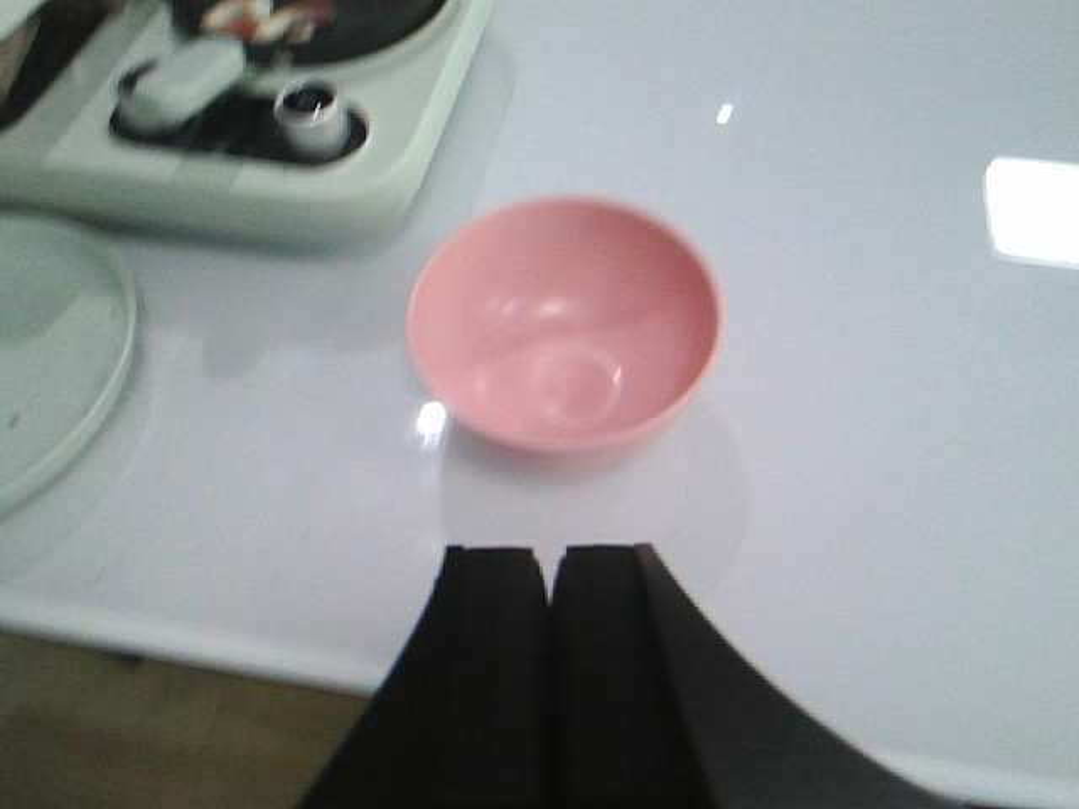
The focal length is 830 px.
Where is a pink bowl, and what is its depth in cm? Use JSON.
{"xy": [563, 319], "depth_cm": 41.0}
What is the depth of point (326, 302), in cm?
43.7
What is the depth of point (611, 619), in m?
0.095
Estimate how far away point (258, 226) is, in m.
0.419
